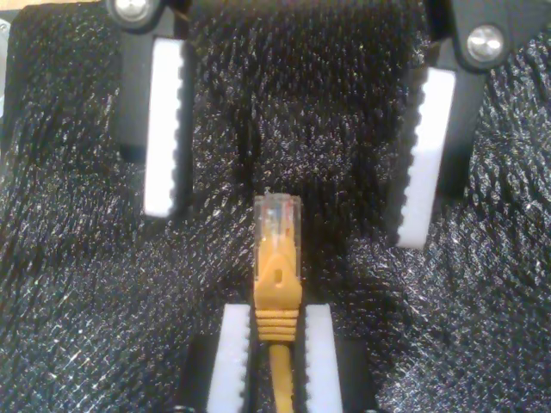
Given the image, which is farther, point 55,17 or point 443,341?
point 55,17

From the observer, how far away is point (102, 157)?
1.316 feet

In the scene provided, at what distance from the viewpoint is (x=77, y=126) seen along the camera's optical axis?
1.339 feet

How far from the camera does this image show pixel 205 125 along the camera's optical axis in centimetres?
39.5

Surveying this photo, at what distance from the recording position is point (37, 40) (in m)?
0.428

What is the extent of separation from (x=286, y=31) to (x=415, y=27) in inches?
3.77

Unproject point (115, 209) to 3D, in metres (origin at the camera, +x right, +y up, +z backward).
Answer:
(-0.124, -0.004, -0.394)

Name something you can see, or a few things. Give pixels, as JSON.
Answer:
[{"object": "plug", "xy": [276, 212]}]

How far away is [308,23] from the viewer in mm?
401

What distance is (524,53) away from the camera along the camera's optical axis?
1.228ft

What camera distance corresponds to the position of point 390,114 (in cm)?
38.0

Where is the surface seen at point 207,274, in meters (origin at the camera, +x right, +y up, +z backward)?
(-0.054, -0.050, -0.377)

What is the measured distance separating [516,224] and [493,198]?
2.3 centimetres

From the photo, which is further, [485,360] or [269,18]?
[269,18]

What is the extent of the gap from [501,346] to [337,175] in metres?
0.158

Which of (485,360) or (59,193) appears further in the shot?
(59,193)

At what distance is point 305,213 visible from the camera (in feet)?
1.237

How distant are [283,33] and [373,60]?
2.82 inches
